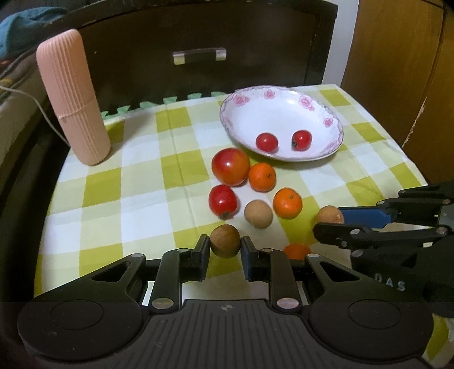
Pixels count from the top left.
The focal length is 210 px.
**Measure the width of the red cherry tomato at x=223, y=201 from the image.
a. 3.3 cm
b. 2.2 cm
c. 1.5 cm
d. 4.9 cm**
a

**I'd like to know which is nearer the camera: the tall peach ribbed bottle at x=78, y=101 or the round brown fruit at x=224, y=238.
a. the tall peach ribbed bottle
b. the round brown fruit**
b

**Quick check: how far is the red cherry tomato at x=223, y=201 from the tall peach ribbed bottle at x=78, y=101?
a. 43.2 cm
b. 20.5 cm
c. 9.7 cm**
b

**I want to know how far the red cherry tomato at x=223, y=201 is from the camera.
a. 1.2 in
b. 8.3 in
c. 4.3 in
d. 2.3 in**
b

